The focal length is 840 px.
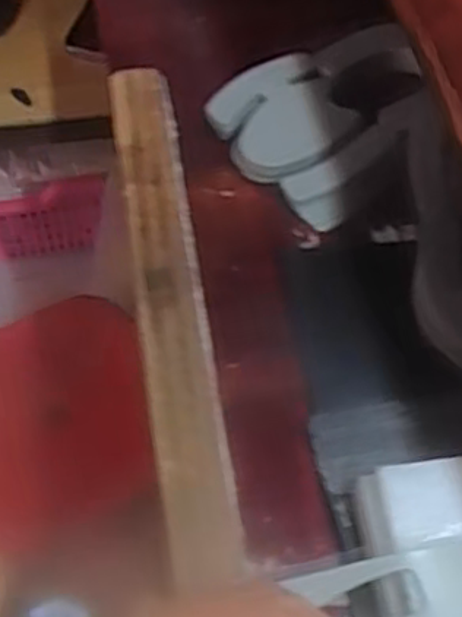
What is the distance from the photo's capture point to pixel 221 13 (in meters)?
0.654

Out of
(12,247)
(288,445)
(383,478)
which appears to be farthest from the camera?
(12,247)

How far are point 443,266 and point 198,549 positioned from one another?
0.217 meters

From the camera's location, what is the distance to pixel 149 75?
573 millimetres

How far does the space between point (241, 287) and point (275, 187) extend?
0.074m

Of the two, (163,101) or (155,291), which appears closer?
(155,291)

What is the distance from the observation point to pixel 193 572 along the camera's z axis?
39.7 centimetres

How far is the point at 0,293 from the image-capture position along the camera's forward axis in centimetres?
131.6

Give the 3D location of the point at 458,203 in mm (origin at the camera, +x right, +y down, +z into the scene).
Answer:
(136, -62, 518)

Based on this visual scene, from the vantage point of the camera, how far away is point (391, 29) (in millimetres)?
608

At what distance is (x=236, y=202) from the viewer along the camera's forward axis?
0.546 m

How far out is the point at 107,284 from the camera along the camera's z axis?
4.201ft

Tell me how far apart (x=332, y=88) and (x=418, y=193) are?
0.096 meters

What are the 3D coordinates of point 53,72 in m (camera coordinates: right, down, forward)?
(-0.188, -0.248, 0.913)

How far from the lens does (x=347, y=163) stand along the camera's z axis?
1.786ft

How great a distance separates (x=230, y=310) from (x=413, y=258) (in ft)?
0.378

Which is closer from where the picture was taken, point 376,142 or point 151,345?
point 151,345

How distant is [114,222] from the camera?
46.95 inches

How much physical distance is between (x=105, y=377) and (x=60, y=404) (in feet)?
0.201

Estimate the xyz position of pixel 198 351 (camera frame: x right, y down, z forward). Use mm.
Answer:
(-18, 24, 456)

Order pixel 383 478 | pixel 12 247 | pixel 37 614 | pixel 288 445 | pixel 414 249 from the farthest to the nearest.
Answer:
1. pixel 12 247
2. pixel 414 249
3. pixel 288 445
4. pixel 383 478
5. pixel 37 614

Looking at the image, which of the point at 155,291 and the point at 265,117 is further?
the point at 265,117

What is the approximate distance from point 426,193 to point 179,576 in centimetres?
28.3
